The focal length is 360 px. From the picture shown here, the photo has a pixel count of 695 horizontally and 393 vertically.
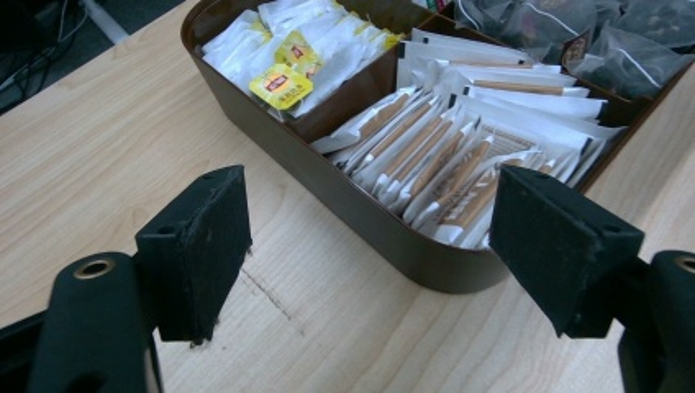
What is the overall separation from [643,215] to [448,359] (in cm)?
13.7

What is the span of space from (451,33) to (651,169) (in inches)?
5.65

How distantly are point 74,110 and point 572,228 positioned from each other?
36.1 cm

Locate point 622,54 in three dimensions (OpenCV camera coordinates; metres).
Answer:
(0.141, -0.073, 0.181)

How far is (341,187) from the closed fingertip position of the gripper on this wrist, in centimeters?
6.1

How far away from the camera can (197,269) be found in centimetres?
7.5

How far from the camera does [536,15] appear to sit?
0.631 feet

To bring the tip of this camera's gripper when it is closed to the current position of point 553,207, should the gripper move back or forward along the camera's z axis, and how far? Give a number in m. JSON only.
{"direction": "back", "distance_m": 0.028}

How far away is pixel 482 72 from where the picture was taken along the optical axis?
0.190m

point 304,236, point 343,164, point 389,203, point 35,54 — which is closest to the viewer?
point 389,203

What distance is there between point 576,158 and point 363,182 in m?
0.097

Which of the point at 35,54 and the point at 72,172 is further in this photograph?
the point at 35,54

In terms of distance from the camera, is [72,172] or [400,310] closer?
[400,310]

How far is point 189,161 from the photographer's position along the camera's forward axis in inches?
9.96

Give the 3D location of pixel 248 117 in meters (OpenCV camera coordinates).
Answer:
(-0.060, -0.048, 0.214)

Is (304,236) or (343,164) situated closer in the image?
(343,164)

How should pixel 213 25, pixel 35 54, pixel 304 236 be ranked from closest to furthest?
pixel 304 236, pixel 213 25, pixel 35 54

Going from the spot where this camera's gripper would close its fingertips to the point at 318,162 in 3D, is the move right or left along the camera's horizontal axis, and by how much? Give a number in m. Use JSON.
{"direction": "left", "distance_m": 0.018}

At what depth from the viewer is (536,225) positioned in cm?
8.6

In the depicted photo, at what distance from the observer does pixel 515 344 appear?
0.172 m

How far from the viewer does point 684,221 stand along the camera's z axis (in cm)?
19.2

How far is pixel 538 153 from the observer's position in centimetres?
16.4

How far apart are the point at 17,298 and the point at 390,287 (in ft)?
0.743

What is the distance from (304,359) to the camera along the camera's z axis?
0.181 m

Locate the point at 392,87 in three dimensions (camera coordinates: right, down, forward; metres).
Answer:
(0.029, -0.071, 0.229)

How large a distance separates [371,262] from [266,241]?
0.213 feet

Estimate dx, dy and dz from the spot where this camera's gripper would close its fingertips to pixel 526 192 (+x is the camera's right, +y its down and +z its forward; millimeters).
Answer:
(40, 4, -18)
